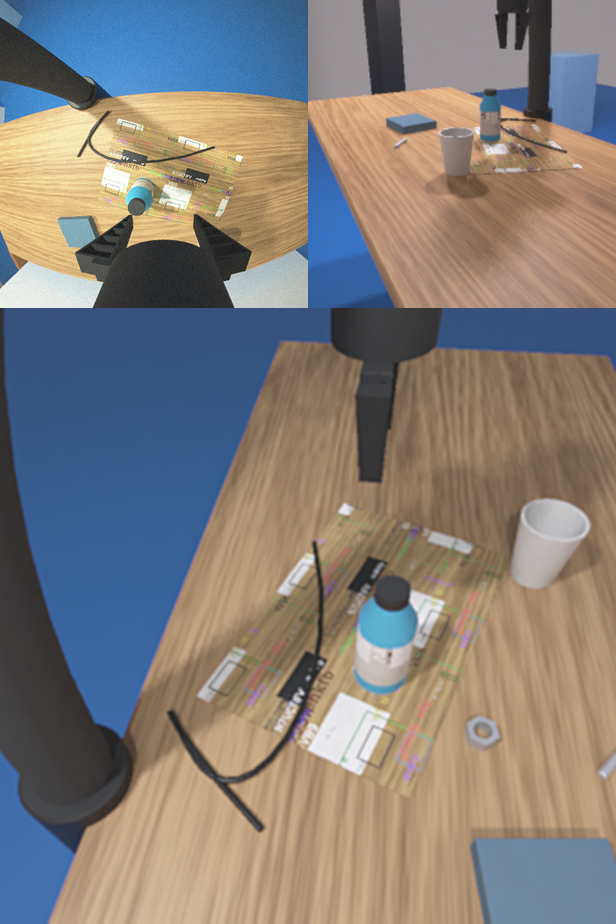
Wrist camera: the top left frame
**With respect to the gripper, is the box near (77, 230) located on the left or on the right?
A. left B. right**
A

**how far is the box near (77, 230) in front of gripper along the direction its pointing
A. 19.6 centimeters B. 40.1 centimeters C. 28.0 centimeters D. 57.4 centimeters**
A

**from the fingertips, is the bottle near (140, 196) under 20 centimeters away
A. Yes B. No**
A

